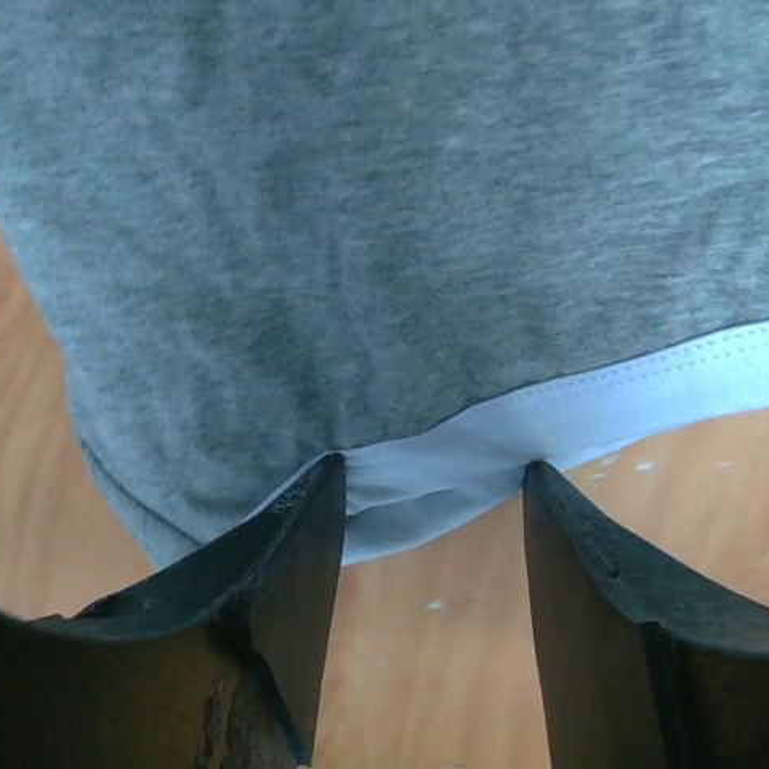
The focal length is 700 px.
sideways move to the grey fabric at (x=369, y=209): Left: 11 mm.
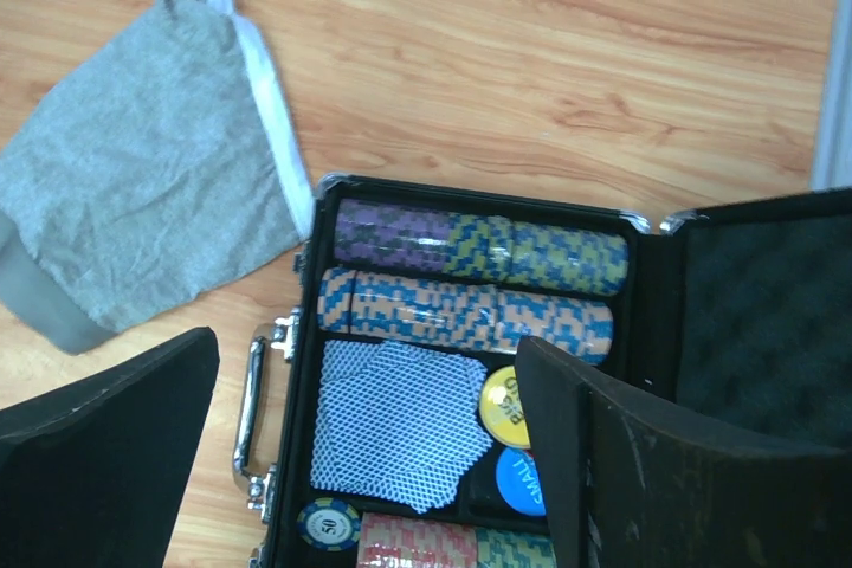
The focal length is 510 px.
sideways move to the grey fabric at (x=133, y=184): Left: 155 mm.
